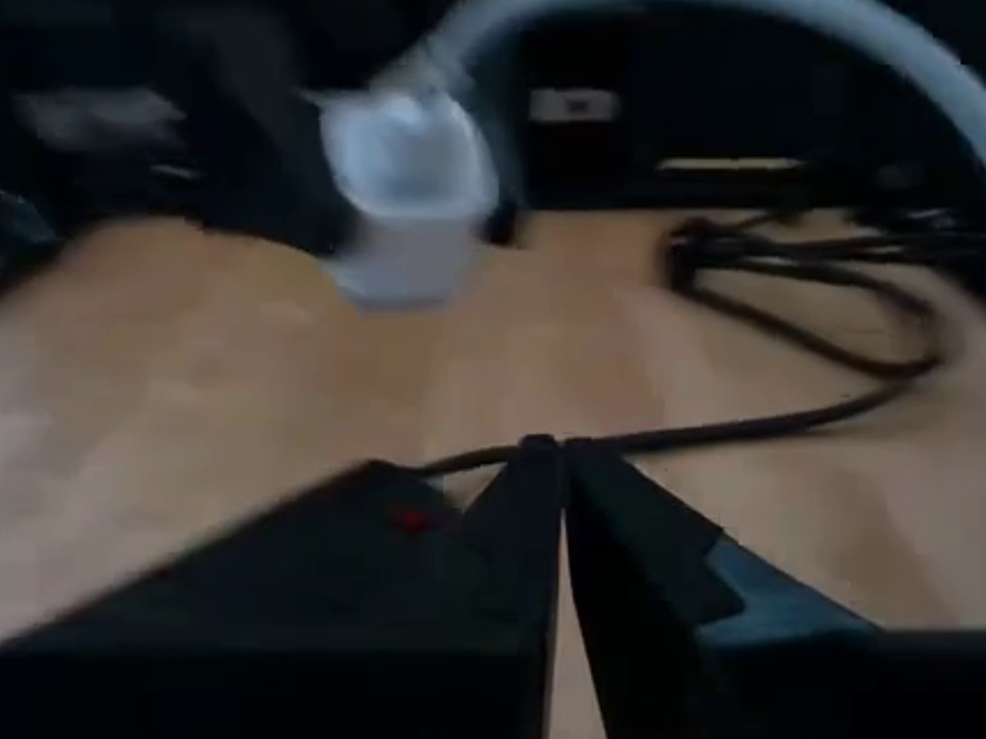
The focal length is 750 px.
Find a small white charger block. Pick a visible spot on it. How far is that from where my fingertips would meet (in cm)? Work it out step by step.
Where the fingertips would meet: pixel (555, 470), depth ≈ 11.0 cm
Small white charger block: pixel (412, 162), depth ≈ 20.7 cm
Forward = object depth - fingertip depth = 20.7 - 11.0 = 9.7 cm
Right of the fingertips ≈ -3.0 cm
Down from the fingertips ≈ -6.8 cm
Distance = sqrt(forward^2 + right^2 + down^2) = sqrt(9.7^2 + (-3.0)^2 + (-6.8)^2) = 12.2 cm
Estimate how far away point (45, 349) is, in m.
0.515
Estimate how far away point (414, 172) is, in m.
0.207
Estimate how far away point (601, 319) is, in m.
0.544
